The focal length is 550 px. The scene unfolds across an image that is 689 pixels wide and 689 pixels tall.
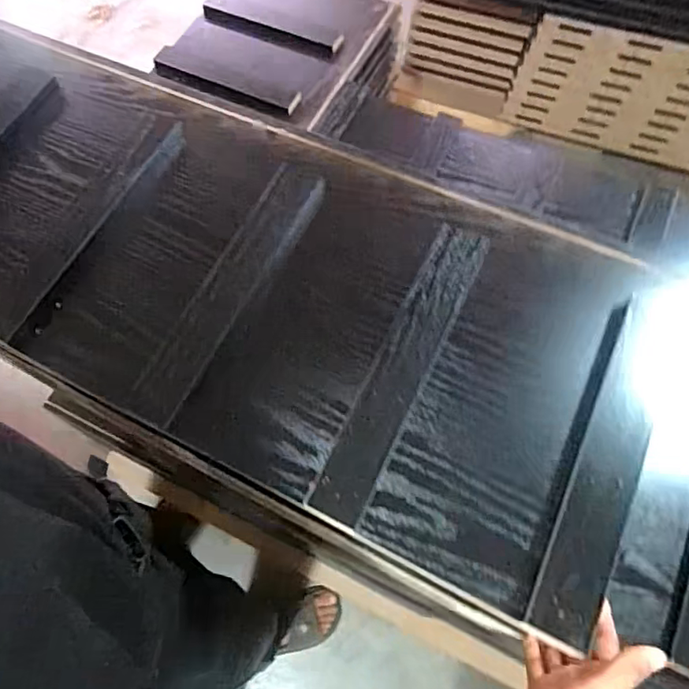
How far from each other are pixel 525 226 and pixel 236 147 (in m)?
0.313

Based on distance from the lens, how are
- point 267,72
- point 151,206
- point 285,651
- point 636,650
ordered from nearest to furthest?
1. point 636,650
2. point 151,206
3. point 267,72
4. point 285,651

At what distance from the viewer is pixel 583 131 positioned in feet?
5.740

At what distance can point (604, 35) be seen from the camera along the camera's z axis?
4.954 ft

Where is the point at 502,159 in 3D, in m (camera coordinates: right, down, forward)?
(0.255, -0.306, 0.934)

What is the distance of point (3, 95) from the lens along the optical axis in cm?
61.5

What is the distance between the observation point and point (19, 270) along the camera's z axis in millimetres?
520

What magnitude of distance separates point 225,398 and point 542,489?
278 millimetres

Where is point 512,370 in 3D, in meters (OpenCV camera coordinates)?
(0.147, 0.023, 0.510)

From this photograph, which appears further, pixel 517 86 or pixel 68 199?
pixel 517 86

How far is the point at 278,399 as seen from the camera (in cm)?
48.8

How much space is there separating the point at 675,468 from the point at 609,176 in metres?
1.377

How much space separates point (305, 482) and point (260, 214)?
262mm

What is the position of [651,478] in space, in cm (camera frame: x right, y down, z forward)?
(38.2, 16.8, 73.7)

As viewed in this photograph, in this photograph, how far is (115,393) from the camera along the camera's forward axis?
1.566 ft

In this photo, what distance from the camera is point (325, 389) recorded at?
19.25 inches

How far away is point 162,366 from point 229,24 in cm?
85.5

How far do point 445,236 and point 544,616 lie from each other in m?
0.331

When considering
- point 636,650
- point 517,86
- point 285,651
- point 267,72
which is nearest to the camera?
point 636,650

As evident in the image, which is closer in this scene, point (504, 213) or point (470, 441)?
point (470, 441)

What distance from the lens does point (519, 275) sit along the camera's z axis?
0.539 m

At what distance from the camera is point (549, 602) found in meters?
0.422

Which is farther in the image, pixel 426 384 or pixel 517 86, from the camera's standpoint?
pixel 517 86
